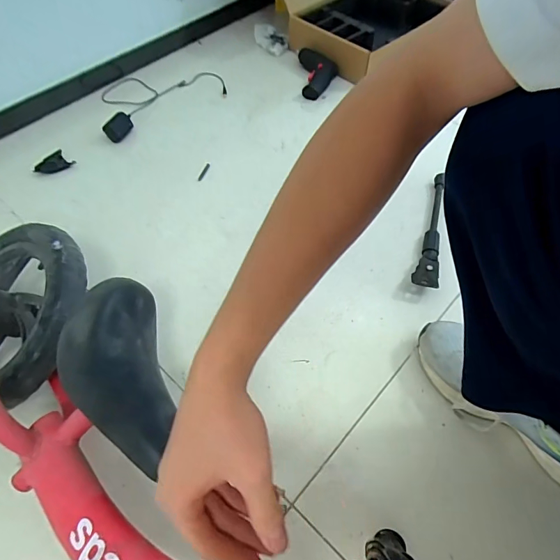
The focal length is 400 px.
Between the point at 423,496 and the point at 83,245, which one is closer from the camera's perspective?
the point at 423,496

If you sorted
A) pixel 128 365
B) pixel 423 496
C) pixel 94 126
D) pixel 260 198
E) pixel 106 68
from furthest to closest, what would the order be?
pixel 106 68 → pixel 94 126 → pixel 260 198 → pixel 423 496 → pixel 128 365

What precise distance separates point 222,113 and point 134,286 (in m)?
0.569

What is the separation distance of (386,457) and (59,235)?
1.721 ft

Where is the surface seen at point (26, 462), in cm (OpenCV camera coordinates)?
(-27.2, 19.6, 42.3)

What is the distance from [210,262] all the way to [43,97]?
26.64 inches

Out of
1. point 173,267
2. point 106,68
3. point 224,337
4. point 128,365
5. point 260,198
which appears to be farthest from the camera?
point 106,68

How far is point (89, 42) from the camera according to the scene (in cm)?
110.1

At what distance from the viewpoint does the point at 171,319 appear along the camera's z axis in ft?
2.032

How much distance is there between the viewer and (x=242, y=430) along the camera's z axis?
246mm

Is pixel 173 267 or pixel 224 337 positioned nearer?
pixel 224 337

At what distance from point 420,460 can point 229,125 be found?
2.378 feet

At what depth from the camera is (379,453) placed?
516mm

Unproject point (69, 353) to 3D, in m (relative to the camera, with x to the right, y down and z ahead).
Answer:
(-0.211, 0.074, 0.396)

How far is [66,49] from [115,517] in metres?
1.245

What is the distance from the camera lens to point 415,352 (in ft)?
1.900

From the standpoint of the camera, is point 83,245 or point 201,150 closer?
point 83,245

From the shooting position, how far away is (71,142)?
0.819 meters

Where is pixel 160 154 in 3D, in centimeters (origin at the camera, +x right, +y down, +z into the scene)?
(-24.7, -26.0, 81.8)

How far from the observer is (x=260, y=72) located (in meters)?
0.961

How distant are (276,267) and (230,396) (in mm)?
87

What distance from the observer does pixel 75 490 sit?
1.279 ft

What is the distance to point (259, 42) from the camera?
102.6cm
